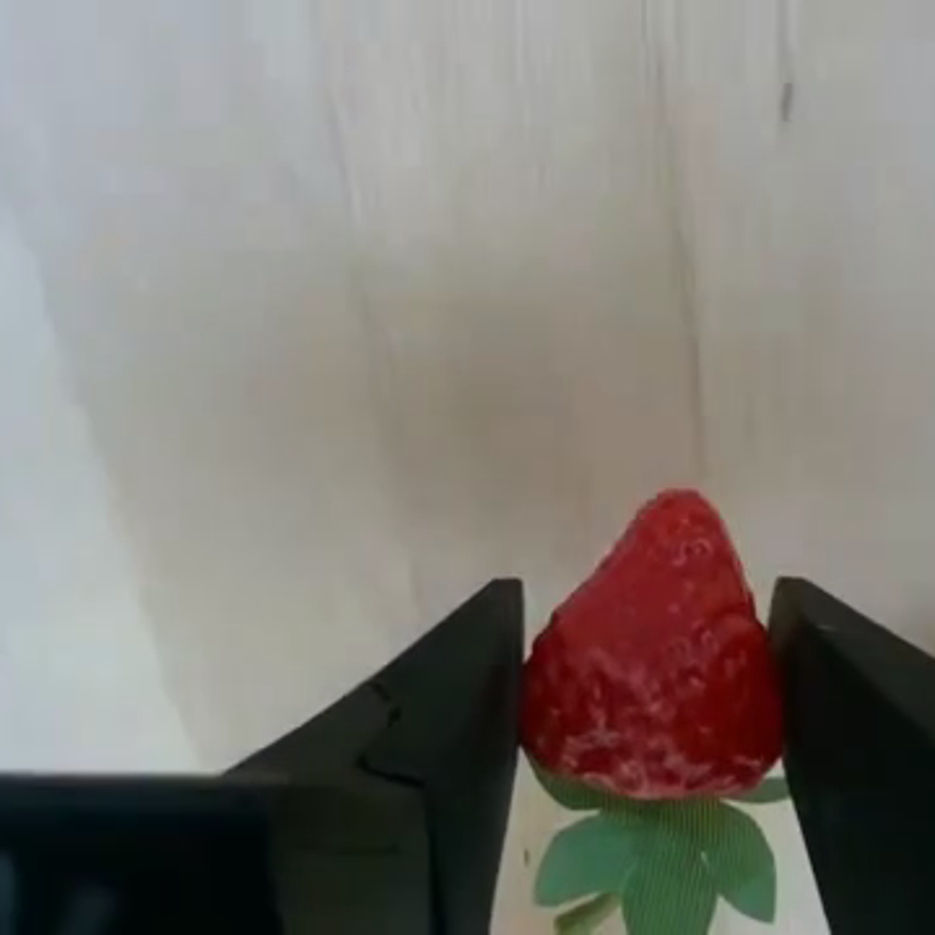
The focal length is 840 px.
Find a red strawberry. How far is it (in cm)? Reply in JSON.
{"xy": [653, 705], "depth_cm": 8.3}
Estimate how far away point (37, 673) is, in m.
0.139
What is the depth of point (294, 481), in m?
0.127
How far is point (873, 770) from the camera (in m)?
0.071
